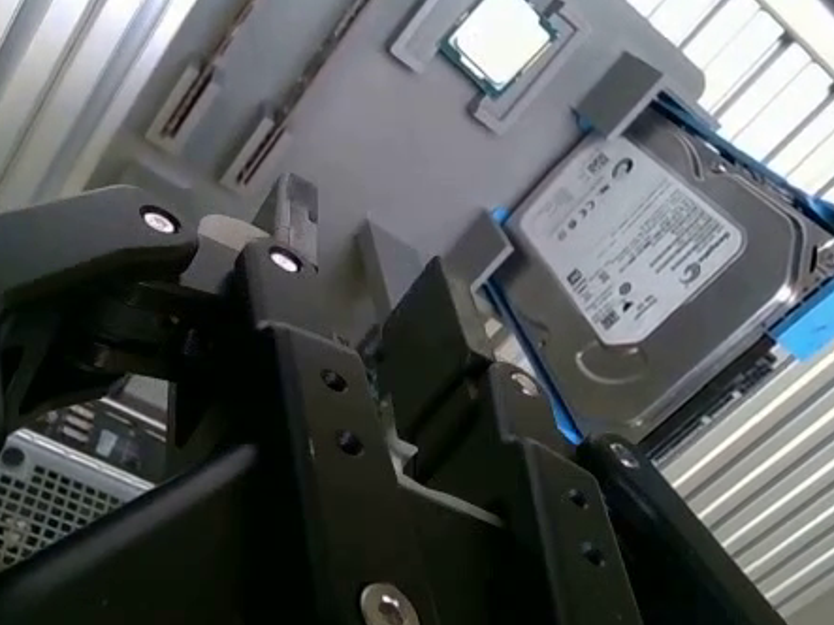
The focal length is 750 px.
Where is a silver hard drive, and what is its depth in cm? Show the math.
Location: (667, 258)
Edges: (556, 388), (748, 171)
Apparent span = sqrt((748 - 556)^2 + (388 - 171)^2) = 290 px
Real span ≈ 10.0 cm
Distance = focal length * real span / apparent span = 750 * 10.0 / 290 = 25.9 cm
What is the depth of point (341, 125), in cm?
32.9
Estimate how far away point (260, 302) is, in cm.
9.7
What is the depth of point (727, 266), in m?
0.24
